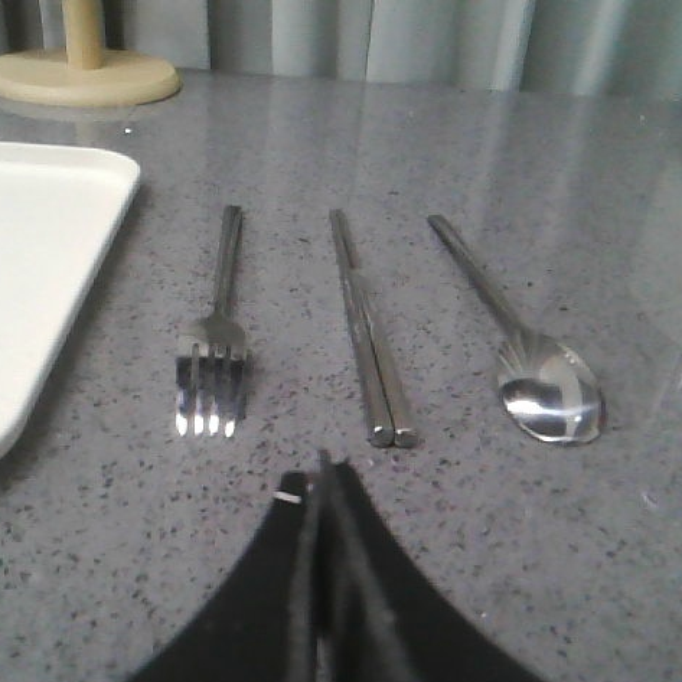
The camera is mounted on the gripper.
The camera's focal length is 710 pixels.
Operator: Counting pixel columns from the left edge, does the spoon at (548,388) sit in a higher-numbered column than the fork at (212,353)?
Robot: yes
Operator: Would it be wrong to say the fork at (212,353) is in the right half of the picture?
Robot: yes
